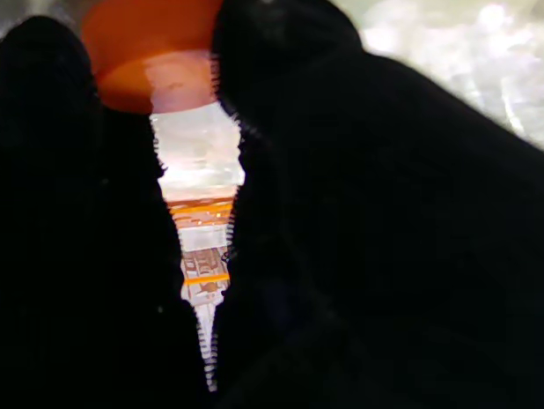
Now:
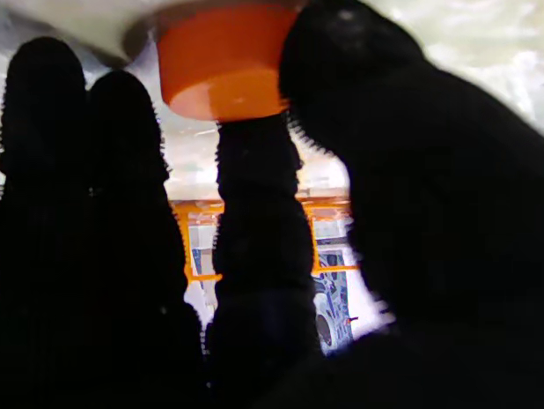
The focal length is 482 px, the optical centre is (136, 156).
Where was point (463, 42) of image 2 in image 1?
out of view
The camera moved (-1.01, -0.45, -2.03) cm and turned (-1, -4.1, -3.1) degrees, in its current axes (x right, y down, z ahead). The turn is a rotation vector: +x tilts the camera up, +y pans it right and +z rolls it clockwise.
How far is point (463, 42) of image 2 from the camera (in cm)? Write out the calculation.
Same point in image 1: out of view, so can't triangulate
Depth ≈ 11.4 cm
